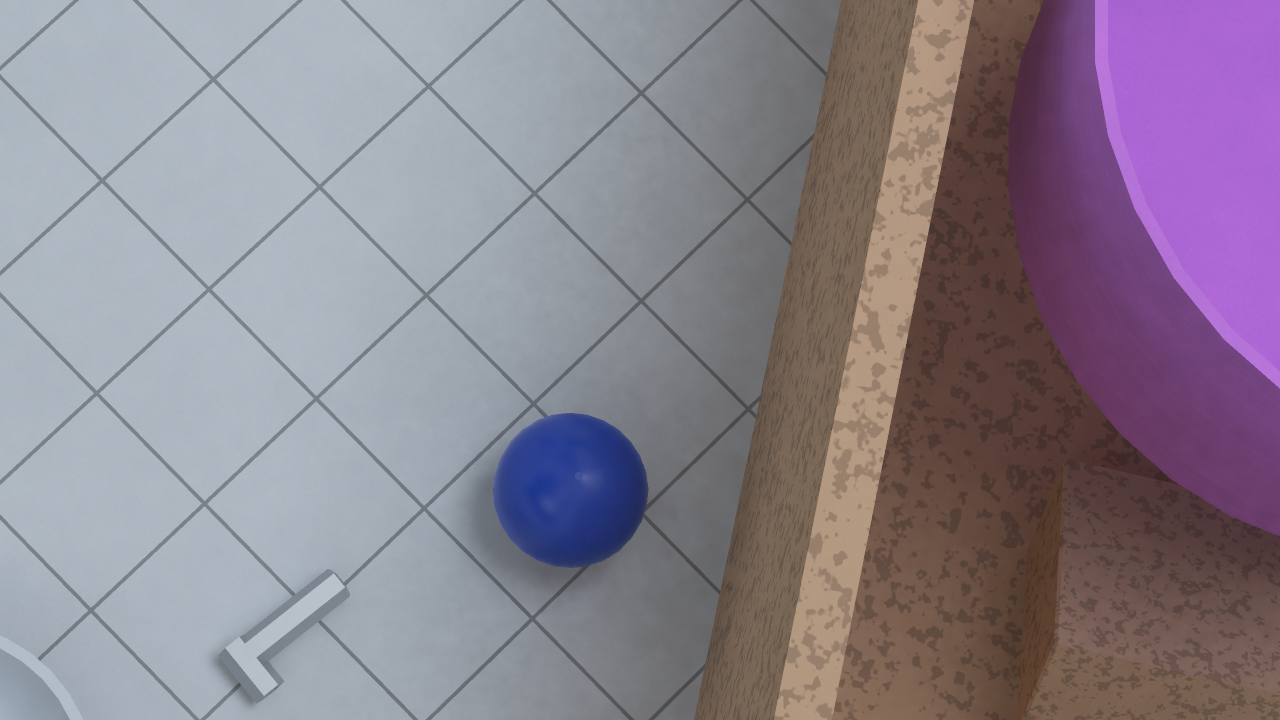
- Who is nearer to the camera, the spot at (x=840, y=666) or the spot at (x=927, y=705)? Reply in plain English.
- Closer: the spot at (x=840, y=666)
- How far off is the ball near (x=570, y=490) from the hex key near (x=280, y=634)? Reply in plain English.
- Estimated: 85mm.
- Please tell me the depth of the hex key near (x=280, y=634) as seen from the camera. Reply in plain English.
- Depth: 1150mm.
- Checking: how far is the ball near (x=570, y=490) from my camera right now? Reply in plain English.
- Estimated at 1135mm.
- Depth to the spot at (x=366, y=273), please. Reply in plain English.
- 1181mm from the camera.
